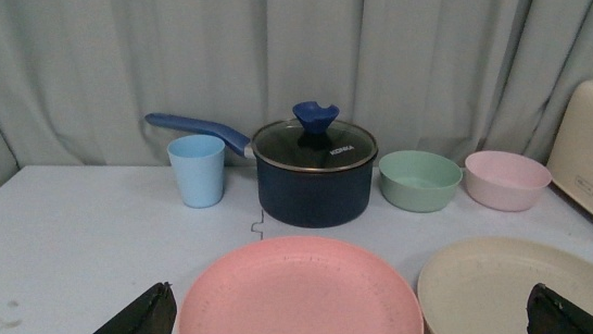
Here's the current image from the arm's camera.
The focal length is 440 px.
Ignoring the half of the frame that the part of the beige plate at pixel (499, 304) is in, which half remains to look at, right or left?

left

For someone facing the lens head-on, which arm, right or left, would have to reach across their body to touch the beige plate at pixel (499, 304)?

right

